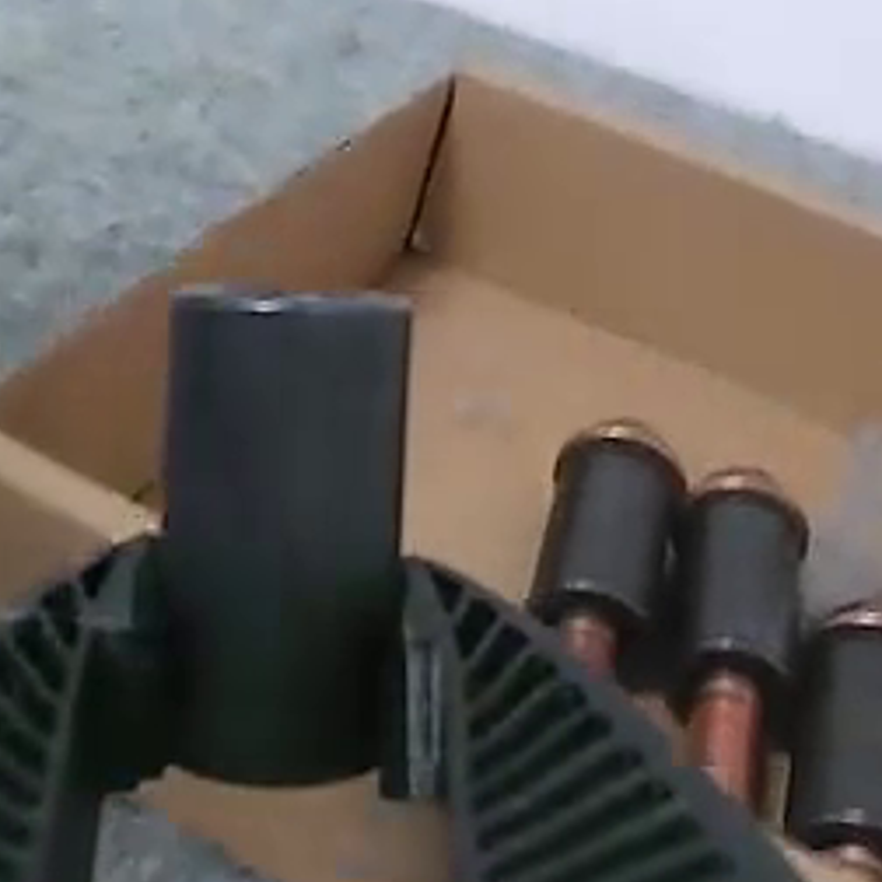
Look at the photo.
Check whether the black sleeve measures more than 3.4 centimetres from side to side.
No.

